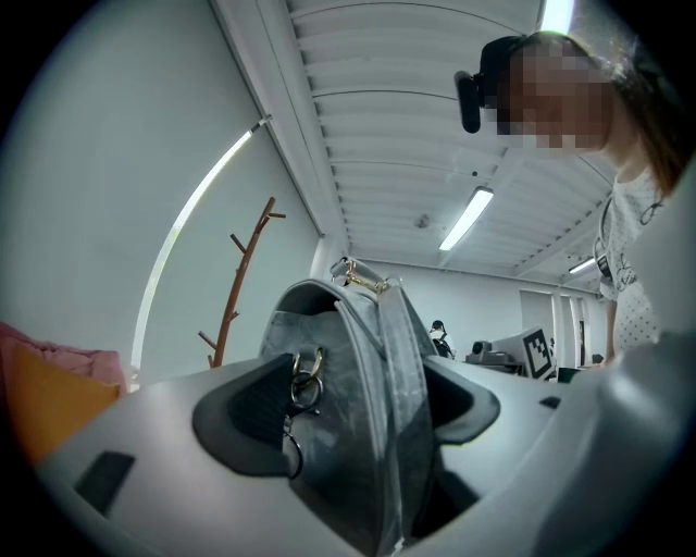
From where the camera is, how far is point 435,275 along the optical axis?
3215 millimetres

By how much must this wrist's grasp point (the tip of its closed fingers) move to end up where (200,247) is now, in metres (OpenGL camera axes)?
(-0.850, 0.222, -0.621)

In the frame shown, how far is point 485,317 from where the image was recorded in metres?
2.806

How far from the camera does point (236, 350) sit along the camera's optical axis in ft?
3.504

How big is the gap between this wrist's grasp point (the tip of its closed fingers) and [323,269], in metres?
2.297

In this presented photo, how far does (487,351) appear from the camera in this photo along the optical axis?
0.562 ft

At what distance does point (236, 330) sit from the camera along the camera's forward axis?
107.4 centimetres

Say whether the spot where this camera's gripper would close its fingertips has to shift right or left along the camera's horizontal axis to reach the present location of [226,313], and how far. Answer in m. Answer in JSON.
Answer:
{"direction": "left", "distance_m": 0.471}

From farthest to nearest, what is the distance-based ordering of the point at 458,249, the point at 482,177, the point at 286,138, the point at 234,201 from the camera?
1. the point at 458,249
2. the point at 482,177
3. the point at 286,138
4. the point at 234,201

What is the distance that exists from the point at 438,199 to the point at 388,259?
162.5 cm

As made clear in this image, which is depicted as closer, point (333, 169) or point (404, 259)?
point (333, 169)

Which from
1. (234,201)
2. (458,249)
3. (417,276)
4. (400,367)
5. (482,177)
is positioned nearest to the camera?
(400,367)

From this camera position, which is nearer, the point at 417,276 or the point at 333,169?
the point at 333,169

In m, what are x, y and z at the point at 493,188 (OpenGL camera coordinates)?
(1.668, 1.035, -1.411)

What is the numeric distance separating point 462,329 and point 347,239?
289.6 centimetres

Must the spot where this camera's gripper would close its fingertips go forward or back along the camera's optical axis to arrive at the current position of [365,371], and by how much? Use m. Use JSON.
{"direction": "back", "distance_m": 0.027}

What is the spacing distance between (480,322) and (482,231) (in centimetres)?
187.5

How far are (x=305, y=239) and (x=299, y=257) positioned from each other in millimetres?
256

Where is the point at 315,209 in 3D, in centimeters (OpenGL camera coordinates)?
(-44.0, 88.2, -201.1)

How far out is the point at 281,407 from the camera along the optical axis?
0.094m

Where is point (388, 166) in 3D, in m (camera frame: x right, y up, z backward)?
(0.426, 1.214, -1.579)

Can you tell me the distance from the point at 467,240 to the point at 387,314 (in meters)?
3.157

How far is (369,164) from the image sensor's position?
5.250 feet

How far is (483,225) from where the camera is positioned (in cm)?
202.8

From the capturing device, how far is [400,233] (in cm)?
269.0

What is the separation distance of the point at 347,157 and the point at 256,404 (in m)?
2.013

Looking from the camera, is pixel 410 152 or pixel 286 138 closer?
pixel 286 138
